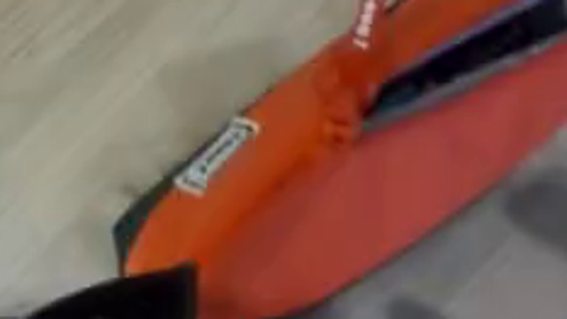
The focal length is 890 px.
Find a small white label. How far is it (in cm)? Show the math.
Pixel: (193, 181)
Opposite edges: (185, 191), (248, 119)
Apparent size = sqrt((248 - 185)^2 + (191 - 119)^2) = 96 px
True size ≈ 3.6 cm
Depth = focal length * true size / apparent size = 890 * 3.6 / 96 = 33.4 cm
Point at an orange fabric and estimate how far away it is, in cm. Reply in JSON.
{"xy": [300, 120], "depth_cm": 29.7}
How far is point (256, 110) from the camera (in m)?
0.32
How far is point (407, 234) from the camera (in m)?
0.34
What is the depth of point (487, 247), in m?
0.39
